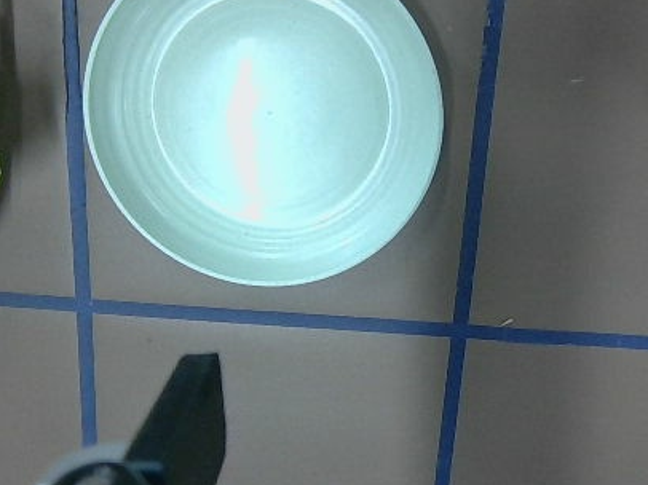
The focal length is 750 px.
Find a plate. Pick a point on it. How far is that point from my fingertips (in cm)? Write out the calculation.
Where the fingertips would meet: at (446, 365), depth ≈ 15.9 cm
Plate: at (264, 107), depth ≈ 42.7 cm
Ahead = object depth - fingertip depth = 42.7 - 15.9 = 26.8 cm
Right of the fingertips ≈ -8.5 cm
Down from the fingertips ≈ -8.3 cm
Straight-line distance = √(ahead² + right² + down²) = √(26.8² + (-8.5)² + (-8.3)²) = 29.3 cm
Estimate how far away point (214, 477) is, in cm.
13.9
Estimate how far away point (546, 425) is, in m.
0.492
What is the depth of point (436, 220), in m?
0.452
